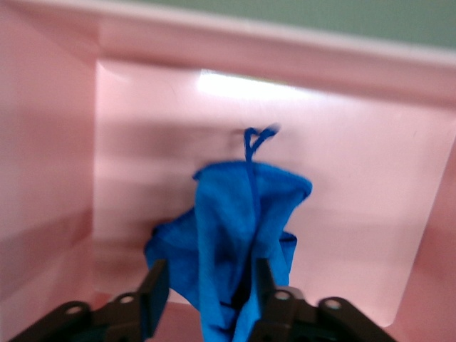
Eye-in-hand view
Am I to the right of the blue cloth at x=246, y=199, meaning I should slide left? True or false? False
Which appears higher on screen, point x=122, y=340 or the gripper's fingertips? The gripper's fingertips are higher in the picture.
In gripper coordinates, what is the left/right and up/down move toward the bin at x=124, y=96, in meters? It's 0.07 meters to the left and 0.11 meters up in the gripper's frame.
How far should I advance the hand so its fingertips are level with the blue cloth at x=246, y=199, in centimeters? Still 4 centimeters.
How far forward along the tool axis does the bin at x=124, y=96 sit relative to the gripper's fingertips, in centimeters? 7 centimeters ahead.
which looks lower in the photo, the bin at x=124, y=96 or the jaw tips The jaw tips are lower in the photo.
